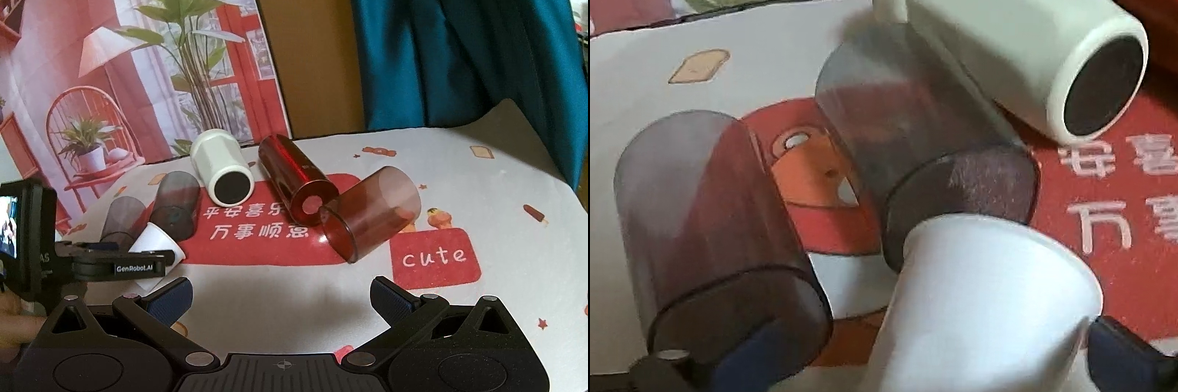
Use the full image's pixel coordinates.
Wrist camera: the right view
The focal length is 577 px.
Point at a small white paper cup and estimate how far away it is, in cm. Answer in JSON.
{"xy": [980, 344], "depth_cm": 14.2}
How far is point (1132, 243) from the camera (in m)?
0.230
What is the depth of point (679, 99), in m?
0.355
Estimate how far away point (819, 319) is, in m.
0.187
